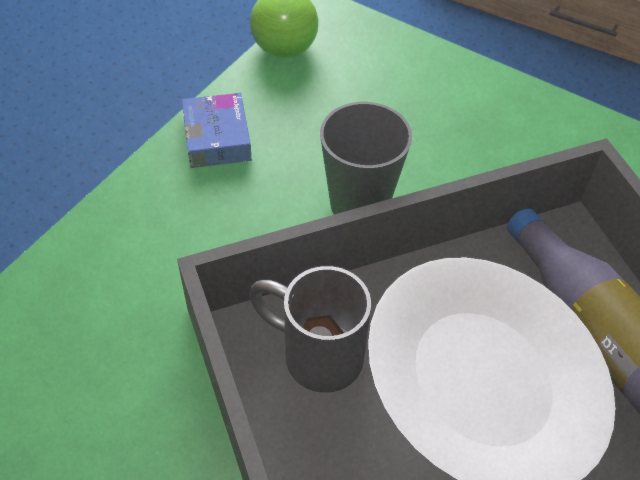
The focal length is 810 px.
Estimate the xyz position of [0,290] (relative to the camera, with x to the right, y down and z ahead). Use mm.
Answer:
(-281, 44, 713)

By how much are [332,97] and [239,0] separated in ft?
4.025

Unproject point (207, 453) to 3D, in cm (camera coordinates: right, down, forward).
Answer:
(-8.7, 16.5, 62.6)

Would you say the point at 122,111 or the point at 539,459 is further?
the point at 122,111

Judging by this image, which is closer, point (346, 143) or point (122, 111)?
point (346, 143)

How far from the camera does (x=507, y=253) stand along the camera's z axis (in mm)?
745

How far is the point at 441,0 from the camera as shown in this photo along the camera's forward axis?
201.2 centimetres

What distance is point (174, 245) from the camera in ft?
2.448

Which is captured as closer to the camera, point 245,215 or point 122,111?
point 245,215

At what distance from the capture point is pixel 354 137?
0.752m

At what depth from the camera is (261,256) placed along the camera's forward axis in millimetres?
664

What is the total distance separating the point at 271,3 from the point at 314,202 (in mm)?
232

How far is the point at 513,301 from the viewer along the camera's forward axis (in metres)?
0.644

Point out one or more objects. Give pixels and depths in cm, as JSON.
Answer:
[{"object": "plate", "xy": [490, 373], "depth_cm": 60.7}, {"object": "bottle", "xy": [588, 297], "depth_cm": 64.4}]

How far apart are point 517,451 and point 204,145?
411mm

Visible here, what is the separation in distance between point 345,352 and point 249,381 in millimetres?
97

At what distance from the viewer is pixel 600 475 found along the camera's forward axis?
61.9cm

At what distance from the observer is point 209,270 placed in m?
0.653
